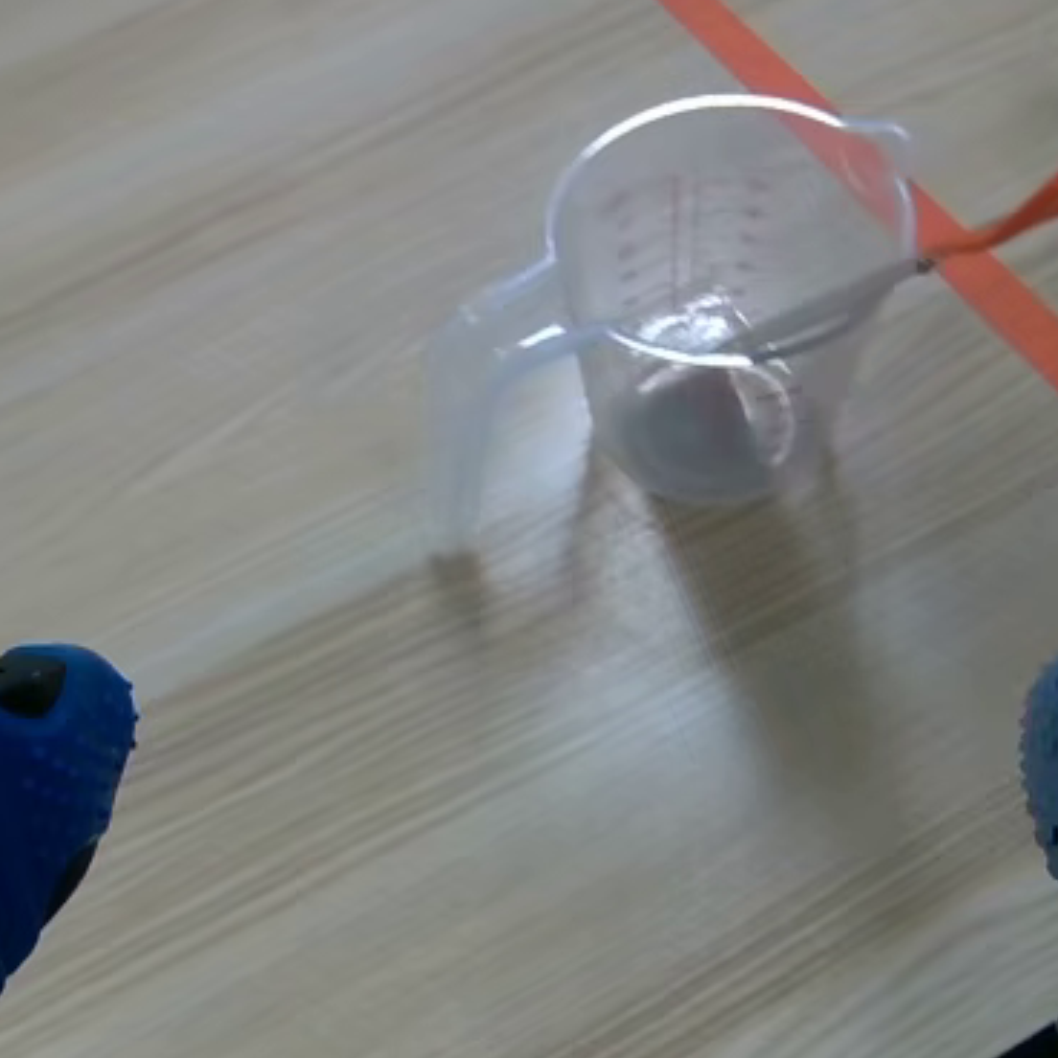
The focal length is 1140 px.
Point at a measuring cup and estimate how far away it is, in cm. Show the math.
Pixel: (714, 211)
Endpoints: (634, 116), (700, 501)
Size in pixels = √((700 - 634)² + (501 - 116)²) = 391 px
Actual size ≈ 11.0 cm
Depth = focal length × actual size / size in pixels = 1140 × 11.0 / 391 = 32.1 cm
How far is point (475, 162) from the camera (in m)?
0.431
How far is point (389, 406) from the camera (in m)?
0.384
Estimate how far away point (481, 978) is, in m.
0.298
